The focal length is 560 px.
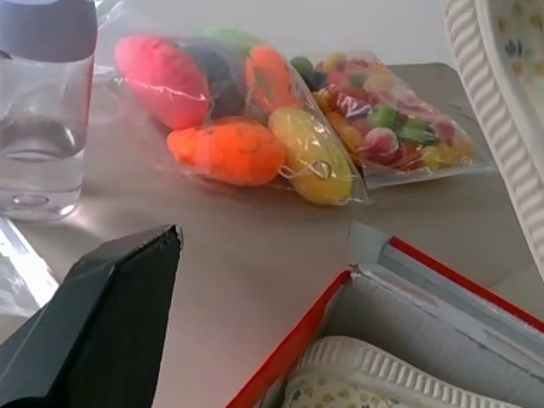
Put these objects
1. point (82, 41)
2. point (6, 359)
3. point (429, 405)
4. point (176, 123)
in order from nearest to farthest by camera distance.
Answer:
point (6, 359)
point (429, 405)
point (82, 41)
point (176, 123)

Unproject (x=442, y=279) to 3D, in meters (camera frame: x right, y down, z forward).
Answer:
(0.116, 0.052, 0.369)

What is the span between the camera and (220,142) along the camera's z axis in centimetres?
39.5

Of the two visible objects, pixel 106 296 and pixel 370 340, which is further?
pixel 370 340

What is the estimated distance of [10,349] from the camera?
0.066 metres

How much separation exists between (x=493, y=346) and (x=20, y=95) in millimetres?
273

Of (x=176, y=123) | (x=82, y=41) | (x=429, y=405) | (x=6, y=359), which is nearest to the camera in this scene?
(x=6, y=359)

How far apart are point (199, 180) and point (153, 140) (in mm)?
42

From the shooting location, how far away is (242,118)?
0.437m

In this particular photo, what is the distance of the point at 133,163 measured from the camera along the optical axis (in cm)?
39.8

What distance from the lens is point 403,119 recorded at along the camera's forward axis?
493 millimetres

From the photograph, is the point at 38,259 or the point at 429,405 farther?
the point at 38,259

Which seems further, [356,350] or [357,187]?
[357,187]

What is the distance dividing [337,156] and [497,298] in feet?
0.516

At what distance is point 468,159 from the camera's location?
50.5 centimetres

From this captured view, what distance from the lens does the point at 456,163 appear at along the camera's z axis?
0.495m

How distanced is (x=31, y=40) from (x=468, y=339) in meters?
0.261

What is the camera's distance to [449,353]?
0.862 feet

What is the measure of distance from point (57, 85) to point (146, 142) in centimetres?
10.0

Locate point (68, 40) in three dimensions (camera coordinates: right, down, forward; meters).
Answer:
(-0.104, -0.085, 0.297)

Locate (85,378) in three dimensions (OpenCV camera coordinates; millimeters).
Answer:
(-21, 20, 65)

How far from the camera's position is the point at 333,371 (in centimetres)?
24.9

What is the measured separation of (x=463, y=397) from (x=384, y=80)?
0.378 m
